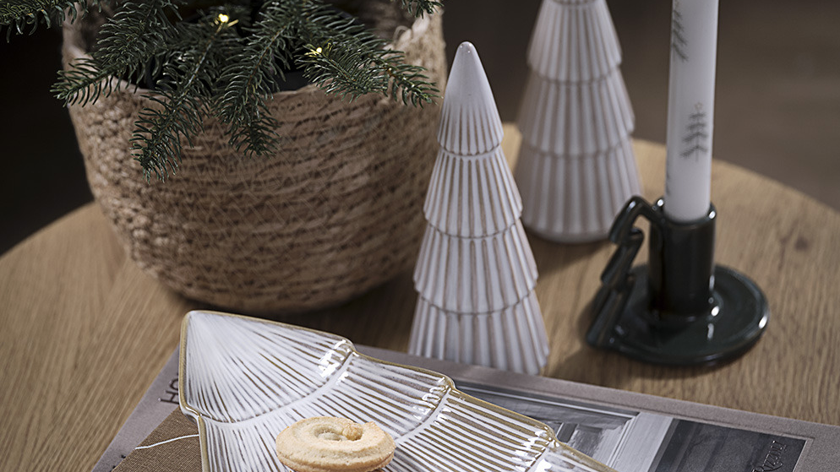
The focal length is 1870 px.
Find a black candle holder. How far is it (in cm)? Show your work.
Pixel: (674, 295)
Opposite edges: (609, 239), (748, 348)
Span in pixels = sqrt((748 - 609)**2 + (348 - 239)**2) = 177 px
Real span ~ 9.2 cm
Depth = focal length * real span / span in pixels = 1870 * 9.2 / 177 = 97.2 cm
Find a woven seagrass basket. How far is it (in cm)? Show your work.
Pixel: (275, 199)
Opposite edges: (101, 208), (431, 173)
Span in pixels = sqrt((431 - 101)**2 + (208 - 173)**2) = 332 px
Real span ~ 16.8 cm
Depth = focal length * real span / span in pixels = 1870 * 16.8 / 332 = 94.6 cm
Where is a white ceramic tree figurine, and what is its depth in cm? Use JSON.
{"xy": [573, 99], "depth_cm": 102.1}
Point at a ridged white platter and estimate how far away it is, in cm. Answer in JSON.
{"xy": [427, 460], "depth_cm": 84.8}
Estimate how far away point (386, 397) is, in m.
0.88
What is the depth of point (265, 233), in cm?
94.2
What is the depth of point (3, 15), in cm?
82.4
